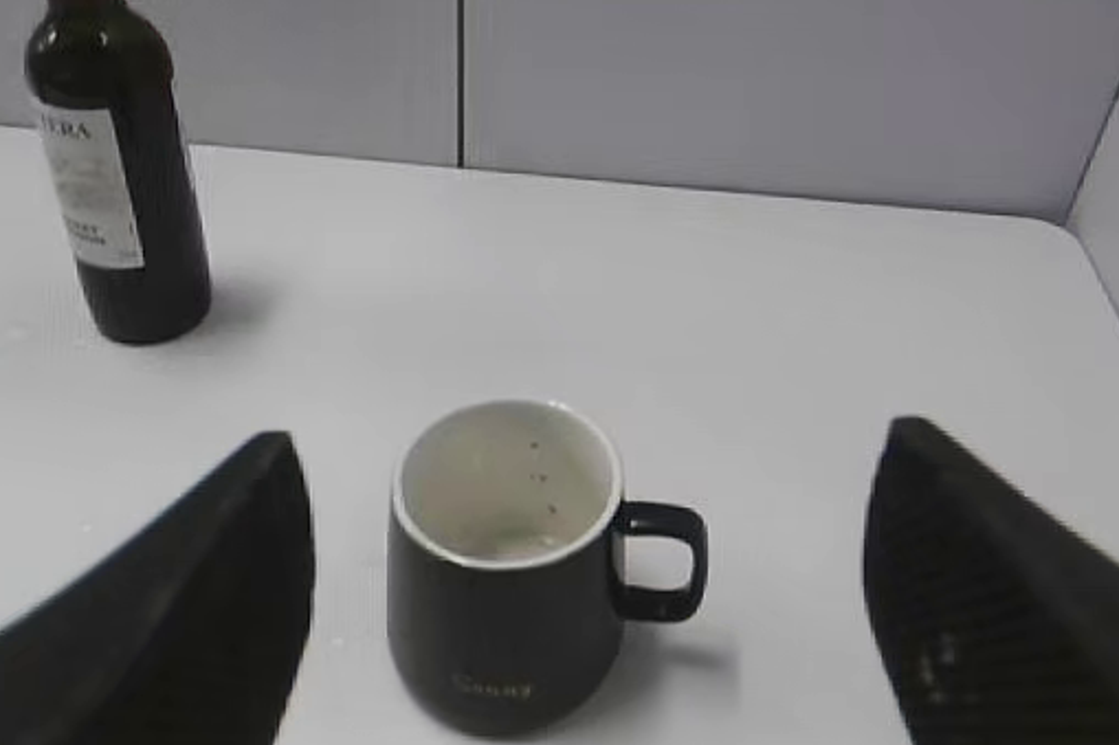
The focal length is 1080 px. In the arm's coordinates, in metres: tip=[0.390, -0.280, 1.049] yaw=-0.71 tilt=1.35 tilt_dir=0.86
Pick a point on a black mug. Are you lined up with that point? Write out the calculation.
Black mug: at (519, 568)
Where the gripper would land if lowered straight down: below the picture
Offset right in the picture ≈ -0.018 m
Offset up in the picture ≈ 0.135 m
Picture right, in the arm's axes = (cos(yaw), sin(yaw)) = (cos(-0.71), sin(-0.71)) = (0.758, -0.652)
Picture up, in the arm's axes = (-sin(yaw), cos(yaw)) = (0.652, 0.758)
Move = offset right · picture right + offset up · picture up = -0.018 · (0.758, -0.652) + 0.135 · (0.652, 0.758) = (0.074, 0.114) m
Target = tip + move = (0.390, -0.280) + (0.074, 0.114) = (0.464, -0.166) m
Length of the move = √(0.074² + 0.114²) = 0.136 m
Lined up (within 0.02 m)? 0.136 ≥ 0.02, so no
